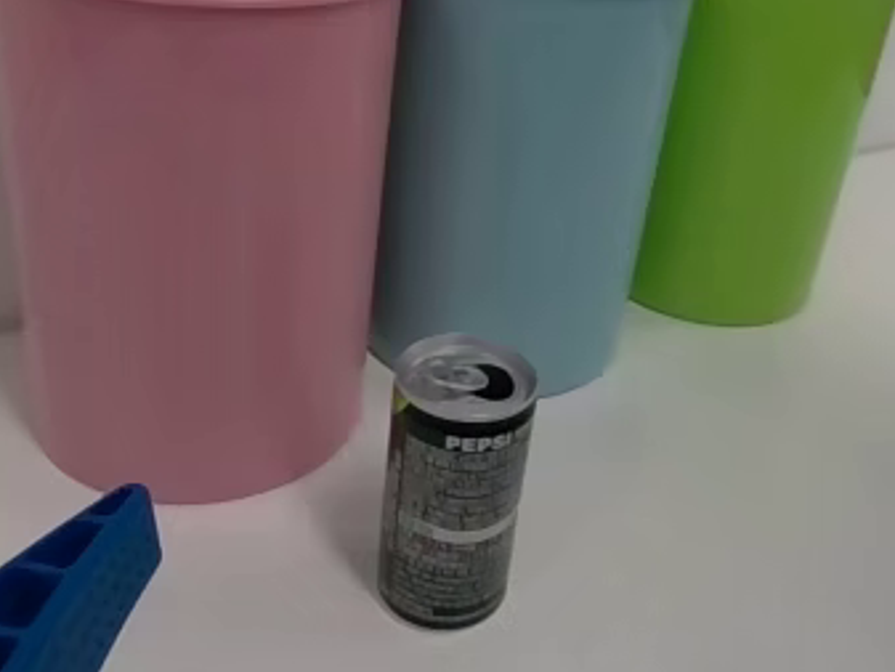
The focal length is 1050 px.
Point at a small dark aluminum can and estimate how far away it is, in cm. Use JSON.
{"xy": [458, 484], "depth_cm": 36.9}
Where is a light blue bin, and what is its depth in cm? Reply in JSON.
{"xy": [521, 136], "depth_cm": 47.7}
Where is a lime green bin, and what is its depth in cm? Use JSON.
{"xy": [758, 110], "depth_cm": 58.3}
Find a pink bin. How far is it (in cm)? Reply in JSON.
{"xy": [184, 189], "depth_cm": 38.2}
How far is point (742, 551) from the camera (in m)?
0.459
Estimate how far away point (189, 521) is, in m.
0.437
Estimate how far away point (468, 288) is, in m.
0.513
